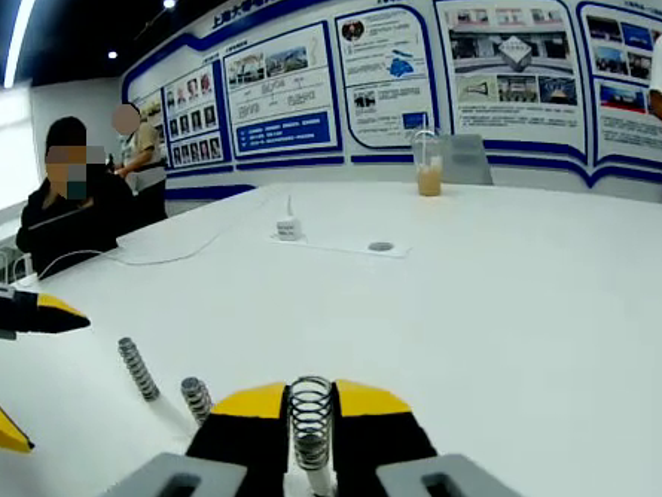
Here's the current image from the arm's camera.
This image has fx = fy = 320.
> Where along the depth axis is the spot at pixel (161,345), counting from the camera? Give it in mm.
277 millimeters, roughly.
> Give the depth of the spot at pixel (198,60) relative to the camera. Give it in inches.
Approximately 105.8 inches.
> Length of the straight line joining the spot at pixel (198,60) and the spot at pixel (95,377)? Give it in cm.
roughly 346.7 centimeters
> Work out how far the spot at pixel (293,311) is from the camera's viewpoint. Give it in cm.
Roughly 33.3 centimeters from the viewpoint.
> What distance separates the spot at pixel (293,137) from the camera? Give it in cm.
The camera is 251.9 centimeters from the spot at pixel (293,137).
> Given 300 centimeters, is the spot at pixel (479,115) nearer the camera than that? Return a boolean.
true
